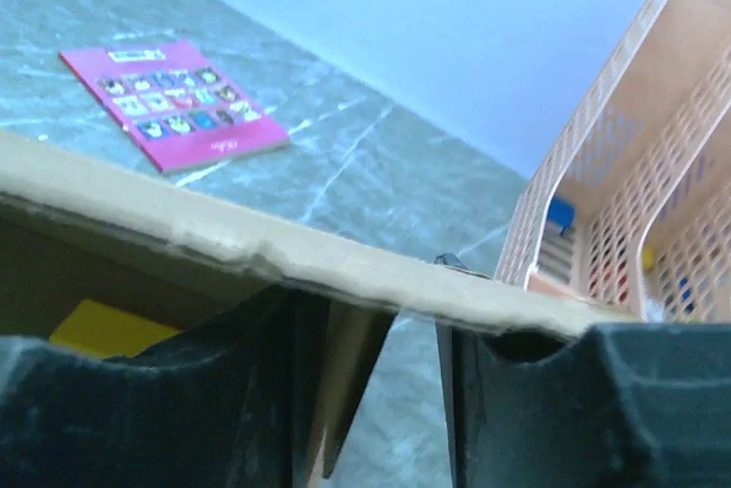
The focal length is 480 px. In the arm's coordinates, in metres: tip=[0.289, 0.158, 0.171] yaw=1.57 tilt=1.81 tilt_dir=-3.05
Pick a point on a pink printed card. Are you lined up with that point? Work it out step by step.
Pink printed card: at (186, 114)
Where the gripper would land if lowered straight down: (284, 486)
Gap right in the picture ~ -0.154 m
Gap up in the picture ~ 0.298 m
Picture right, in the arm's axes = (cos(yaw), sin(yaw)) = (cos(1.57), sin(1.57)) = (0.001, 1.000)
Picture up, in the arm's axes = (-sin(yaw), cos(yaw)) = (-1.000, 0.001)
Move = gap right * picture right + gap up * picture up = -0.154 * (0.001, 1.000) + 0.298 * (-1.000, 0.001) = (-0.298, -0.154) m
Target = tip + move = (0.289, 0.158) + (-0.298, -0.154) = (-0.009, 0.004) m
Distance to move = sqrt((-0.298)**2 + (-0.154)**2) = 0.335 m
Lined up (within 0.02 m)? 0.335 >= 0.02, so no
